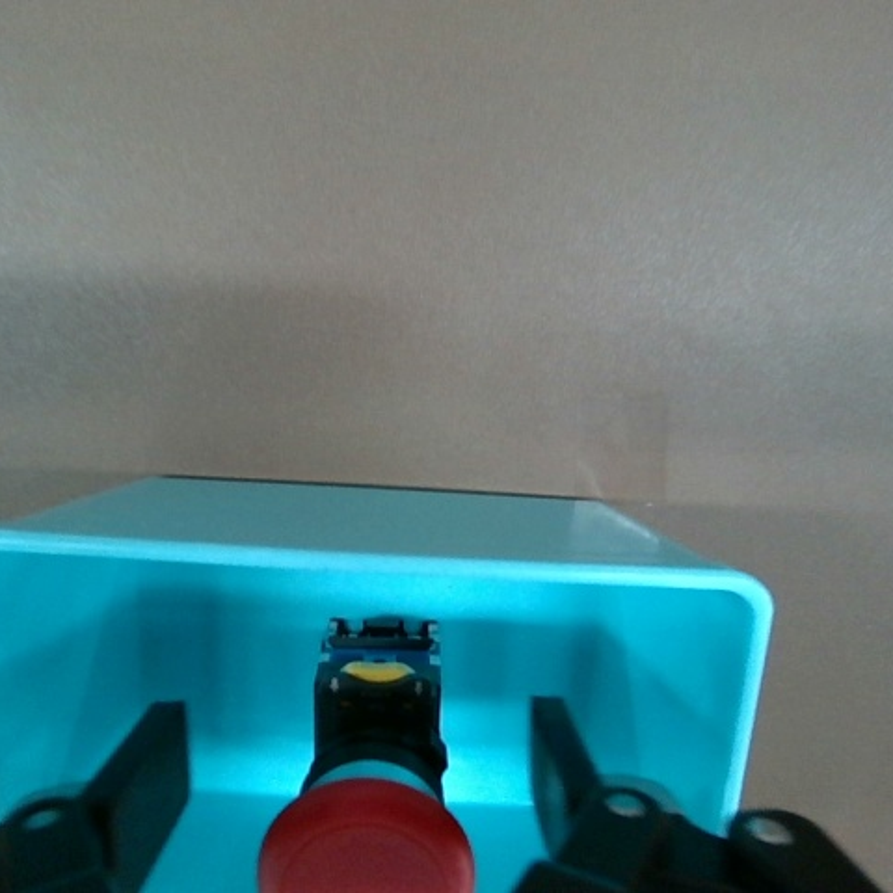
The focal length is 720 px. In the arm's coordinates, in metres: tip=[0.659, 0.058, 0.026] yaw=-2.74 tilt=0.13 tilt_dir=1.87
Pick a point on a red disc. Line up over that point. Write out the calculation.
Red disc: pixel (356, 836)
Spot straight below the gripper: (369, 653)
Offset right in the picture ≈ 0.002 m
Offset up in the picture ≈ 0.011 m (measured in the arm's xy plane; from this camera angle, the point appears below the landing spot)
Picture right, in the arm's axes = (cos(yaw), sin(yaw)) = (cos(-2.74), sin(-2.74)) = (-0.920, -0.391)
Picture up, in the arm's axes = (-sin(yaw), cos(yaw)) = (0.391, -0.920)
Move = offset right · picture right + offset up · picture up = 0.002 · (-0.920, -0.391) + 0.011 · (0.391, -0.920) = (0.002, -0.011) m
Goal = tip + move = (0.659, 0.058) + (0.002, -0.011) = (0.661, 0.047) m
Distance to move = √(0.002² + (-0.011)²) = 0.011 m
Already lined up (within 0.02 m)? 0.011 < 0.02, so yes
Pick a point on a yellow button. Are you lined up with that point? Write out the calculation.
Yellow button: pixel (365, 670)
Spot straight below the gripper: (369, 653)
Offset right in the picture ≈ 0.002 m
Offset up in the picture ≈ 0.018 m (measured in the arm's xy plane; from this camera angle, the point appears below the landing spot)
Picture right, in the arm's axes = (cos(yaw), sin(yaw)) = (cos(-2.74), sin(-2.74)) = (-0.920, -0.391)
Picture up, in the arm's axes = (-sin(yaw), cos(yaw)) = (0.391, -0.920)
Move = offset right · picture right + offset up · picture up = 0.002 · (-0.920, -0.391) + 0.018 · (0.391, -0.920) = (0.005, -0.017) m
Goal = tip + move = (0.659, 0.058) + (0.005, -0.017) = (0.664, 0.041) m
Distance to move = √(0.005² + (-0.017)²) = 0.018 m
Lined up (within 0.02 m)? 0.018 < 0.02, so yes
